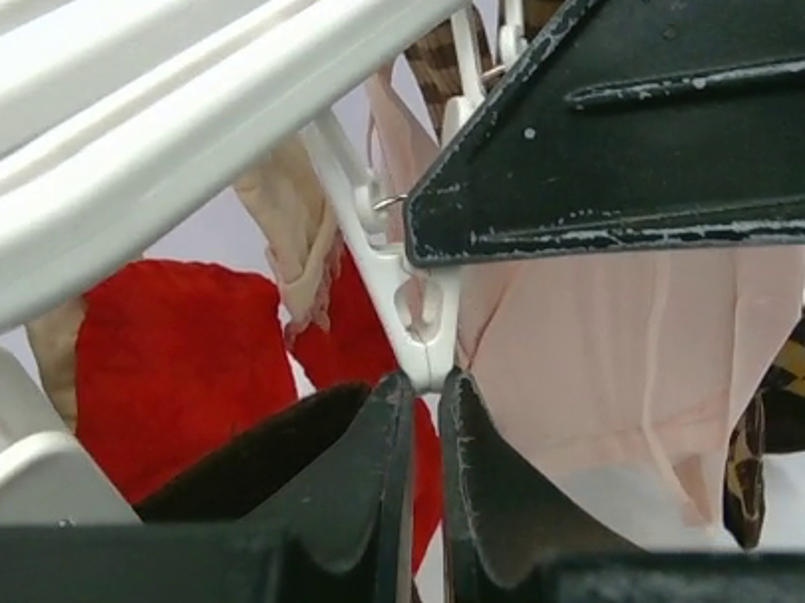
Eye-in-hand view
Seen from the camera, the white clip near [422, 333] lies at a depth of 142 mm.
